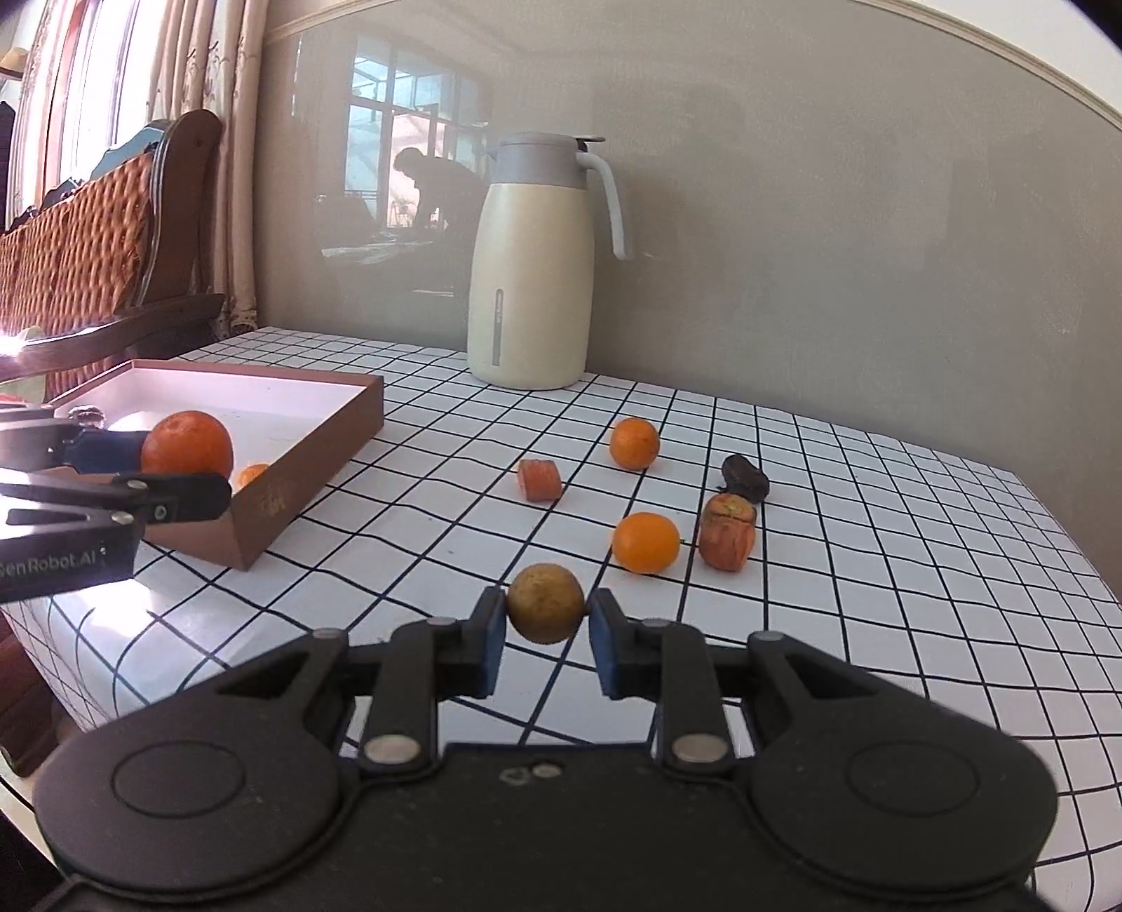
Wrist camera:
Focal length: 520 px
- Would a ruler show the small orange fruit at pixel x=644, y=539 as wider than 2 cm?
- Yes
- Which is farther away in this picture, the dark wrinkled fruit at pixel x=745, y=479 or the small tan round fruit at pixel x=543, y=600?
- The dark wrinkled fruit
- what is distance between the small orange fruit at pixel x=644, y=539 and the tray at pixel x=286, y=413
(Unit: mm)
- 346 mm
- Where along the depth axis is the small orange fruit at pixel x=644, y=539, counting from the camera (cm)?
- 27.3 cm
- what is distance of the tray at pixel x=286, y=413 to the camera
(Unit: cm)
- 43.6 cm
